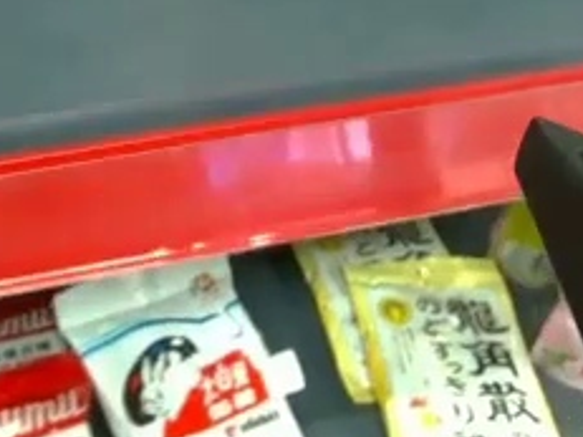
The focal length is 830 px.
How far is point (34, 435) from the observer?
1.819ft

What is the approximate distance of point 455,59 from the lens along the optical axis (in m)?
0.26

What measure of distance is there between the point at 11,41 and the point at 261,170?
0.09 m

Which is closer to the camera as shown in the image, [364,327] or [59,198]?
[59,198]

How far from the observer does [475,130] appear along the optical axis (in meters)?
0.26

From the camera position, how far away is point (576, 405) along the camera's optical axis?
0.70 meters

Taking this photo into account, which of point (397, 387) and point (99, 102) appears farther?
point (397, 387)

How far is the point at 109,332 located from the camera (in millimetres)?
612

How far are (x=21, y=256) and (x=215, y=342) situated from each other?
0.41 m

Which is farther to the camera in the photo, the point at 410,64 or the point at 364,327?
the point at 364,327

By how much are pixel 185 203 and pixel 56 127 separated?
4.3cm

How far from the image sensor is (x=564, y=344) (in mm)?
688

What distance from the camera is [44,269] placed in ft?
0.76

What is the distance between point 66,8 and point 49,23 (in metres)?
0.01

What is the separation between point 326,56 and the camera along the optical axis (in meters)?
0.26

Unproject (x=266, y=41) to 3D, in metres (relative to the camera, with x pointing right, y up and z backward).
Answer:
(-0.009, 0.056, -0.263)

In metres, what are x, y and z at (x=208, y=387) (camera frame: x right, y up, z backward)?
(-0.063, -0.123, -0.604)

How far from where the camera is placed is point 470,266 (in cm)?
73.8

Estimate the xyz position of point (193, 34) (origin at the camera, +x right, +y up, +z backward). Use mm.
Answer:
(-32, 59, -264)

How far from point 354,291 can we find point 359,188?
17.70 inches

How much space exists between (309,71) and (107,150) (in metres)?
0.07
